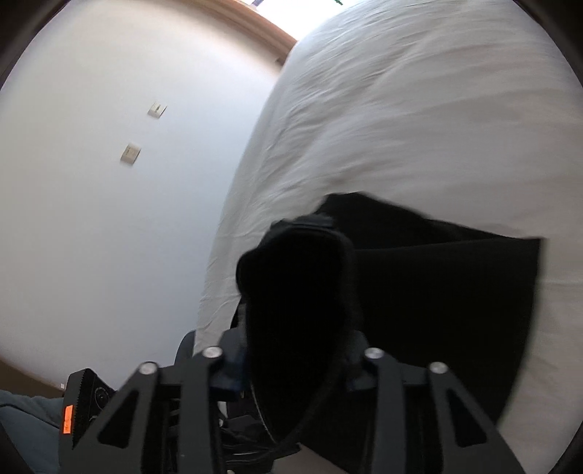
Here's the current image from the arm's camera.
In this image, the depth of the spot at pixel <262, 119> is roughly 49.3 centimetres.
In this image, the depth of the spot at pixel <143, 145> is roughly 97.9 centimetres.
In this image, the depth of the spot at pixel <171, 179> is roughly 110.4 centimetres.
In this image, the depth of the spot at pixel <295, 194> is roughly 29.6 centimetres.
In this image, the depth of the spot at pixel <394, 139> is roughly 20.5 centimetres.
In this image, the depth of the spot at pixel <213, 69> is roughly 125.9 centimetres.
